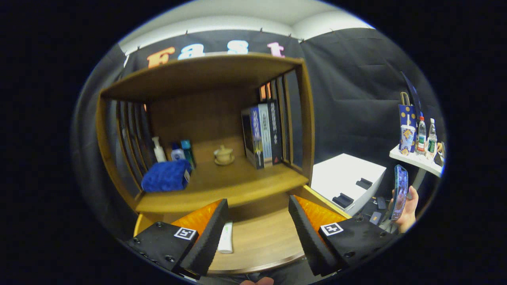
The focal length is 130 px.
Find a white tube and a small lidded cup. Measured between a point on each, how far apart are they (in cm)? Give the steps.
White tube: at (226, 237), depth: about 26.7 cm
Small lidded cup: at (223, 155), depth: about 54.3 cm
Difference across the image: about 25.4 cm
Depth difference = 54.3 - 26.7 = 27.6 cm
Total distance = sqrt(difference across the image^2 + depth difference^2) = sqrt(25.4^2 + 27.6^2) = 37.5 cm
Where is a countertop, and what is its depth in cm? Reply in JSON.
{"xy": [237, 186], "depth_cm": 37.8}
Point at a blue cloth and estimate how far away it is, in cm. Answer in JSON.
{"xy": [166, 176], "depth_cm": 35.0}
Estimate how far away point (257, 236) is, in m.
0.28
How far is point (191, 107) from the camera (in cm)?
54.6
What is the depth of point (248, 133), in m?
0.50
